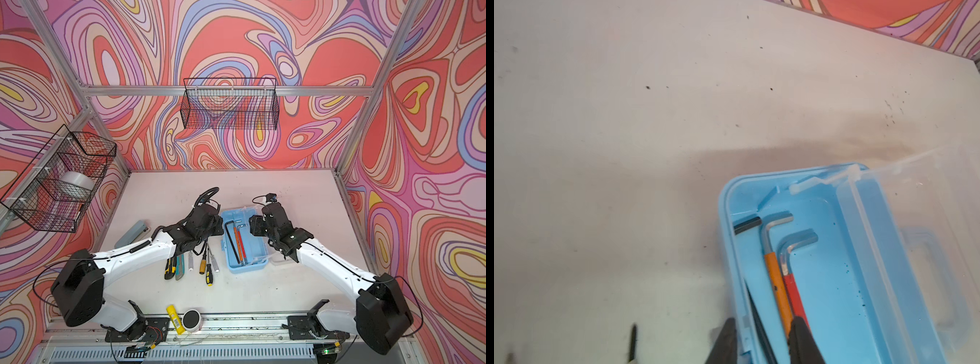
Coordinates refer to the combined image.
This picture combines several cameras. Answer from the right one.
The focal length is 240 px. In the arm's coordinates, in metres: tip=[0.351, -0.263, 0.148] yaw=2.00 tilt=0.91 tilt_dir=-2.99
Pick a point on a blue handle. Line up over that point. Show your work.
Blue handle: pixel (934, 275)
Going straight down, the gripper lands at: (706, 319)
Error right in the picture ≈ 0.278 m
Error up in the picture ≈ 0.040 m
Picture right, in the arm's axes = (cos(yaw), sin(yaw)) = (cos(2.00), sin(2.00)) = (-0.416, 0.909)
Picture up, in the arm's axes = (-sin(yaw), cos(yaw)) = (-0.909, -0.416)
Move = error right * picture right + error up * picture up = 0.278 * (-0.416, 0.909) + 0.040 * (-0.909, -0.416) = (-0.152, 0.236) m
Goal = tip + move = (0.351, -0.263) + (-0.152, 0.236) = (0.199, -0.027) m
Distance to move = sqrt((-0.152)^2 + 0.236^2) = 0.281 m
Lined up before moving (within 0.02 m)? 0.281 >= 0.02, so no
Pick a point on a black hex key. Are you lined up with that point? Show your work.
Black hex key: pixel (747, 225)
Going straight down, the gripper lands at: (706, 319)
Error right in the picture ≈ 0.033 m
Error up in the picture ≈ 0.079 m
Picture right, in the arm's axes = (cos(yaw), sin(yaw)) = (cos(2.00), sin(2.00)) = (-0.416, 0.909)
Picture up, in the arm's axes = (-sin(yaw), cos(yaw)) = (-0.909, -0.416)
Move = error right * picture right + error up * picture up = 0.033 * (-0.416, 0.909) + 0.079 * (-0.909, -0.416) = (-0.086, -0.003) m
Goal = tip + move = (0.351, -0.263) + (-0.086, -0.003) = (0.265, -0.266) m
Distance to move = sqrt((-0.086)^2 + (-0.003)^2) = 0.086 m
Lined up (within 0.02 m)? 0.086 >= 0.02, so no
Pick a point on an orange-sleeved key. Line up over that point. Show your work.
Orange-sleeved key: pixel (774, 279)
Going straight down, the gripper lands at: (706, 319)
Error right in the picture ≈ 0.061 m
Error up in the picture ≈ 0.032 m
Picture right, in the arm's axes = (cos(yaw), sin(yaw)) = (cos(2.00), sin(2.00)) = (-0.416, 0.909)
Picture up, in the arm's axes = (-sin(yaw), cos(yaw)) = (-0.909, -0.416)
Move = error right * picture right + error up * picture up = 0.061 * (-0.416, 0.909) + 0.032 * (-0.909, -0.416) = (-0.054, 0.042) m
Goal = tip + move = (0.351, -0.263) + (-0.054, 0.042) = (0.297, -0.221) m
Distance to move = sqrt((-0.054)^2 + 0.042^2) = 0.068 m
Lined up before moving (within 0.02 m)? 0.068 >= 0.02, so no
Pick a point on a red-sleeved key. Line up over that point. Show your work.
Red-sleeved key: pixel (795, 298)
Going straight down, the gripper lands at: (706, 319)
Error right in the picture ≈ 0.082 m
Error up in the picture ≈ 0.016 m
Picture right, in the arm's axes = (cos(yaw), sin(yaw)) = (cos(2.00), sin(2.00)) = (-0.416, 0.909)
Picture up, in the arm's axes = (-sin(yaw), cos(yaw)) = (-0.909, -0.416)
Move = error right * picture right + error up * picture up = 0.082 * (-0.416, 0.909) + 0.016 * (-0.909, -0.416) = (-0.049, 0.068) m
Goal = tip + move = (0.351, -0.263) + (-0.049, 0.068) = (0.302, -0.195) m
Distance to move = sqrt((-0.049)^2 + 0.068^2) = 0.084 m
Lined up before moving (within 0.02 m)? 0.084 >= 0.02, so no
